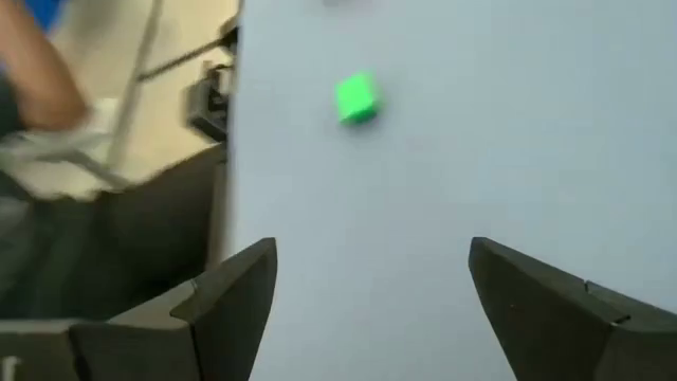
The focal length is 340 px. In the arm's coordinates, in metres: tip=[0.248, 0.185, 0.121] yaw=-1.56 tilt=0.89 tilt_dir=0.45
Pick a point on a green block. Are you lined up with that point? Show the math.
Green block: pixel (355, 91)
Going straight down, the gripper lands at: (456, 298)
Gap right in the image ≈ -0.054 m
Gap up in the image ≈ 0.169 m
Image right, in the arm's axes = (cos(yaw), sin(yaw)) = (cos(-1.56), sin(-1.56)) = (0.011, -1.000)
Image up, in the arm's axes = (-sin(yaw), cos(yaw)) = (1.000, 0.011)
Move = gap right × image right + gap up × image up = -0.054 × (0.011, -1.000) + 0.169 × (1.000, 0.011) = (0.168, 0.056) m
Goal = tip + move = (0.248, 0.185) + (0.168, 0.056) = (0.416, 0.241) m
Distance to move = √(0.168² + 0.056²) = 0.177 m
Lined up (within 0.02 m)? 0.177 ≥ 0.02, so no
